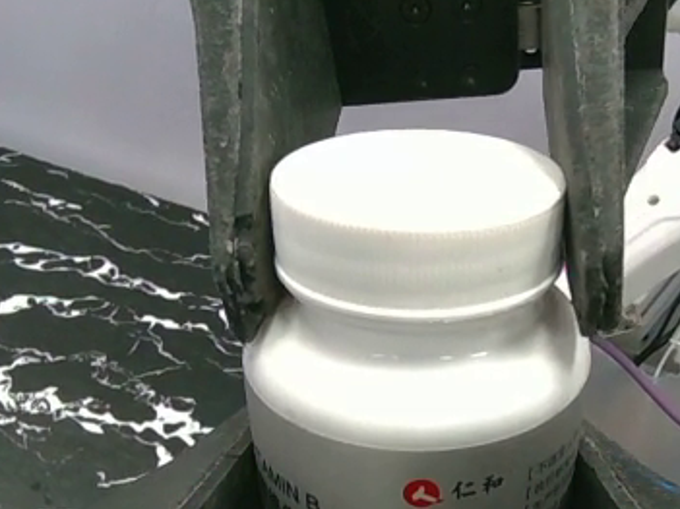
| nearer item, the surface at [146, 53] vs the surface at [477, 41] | surface at [477, 41] |
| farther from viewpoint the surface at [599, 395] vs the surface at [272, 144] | surface at [599, 395] |
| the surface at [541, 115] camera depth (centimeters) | 68.4 |
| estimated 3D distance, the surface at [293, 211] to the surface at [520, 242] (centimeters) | 2.7 |
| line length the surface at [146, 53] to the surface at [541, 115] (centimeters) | 34.9 |
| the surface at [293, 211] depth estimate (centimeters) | 9.1 |
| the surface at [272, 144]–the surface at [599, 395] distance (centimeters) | 67.9 |
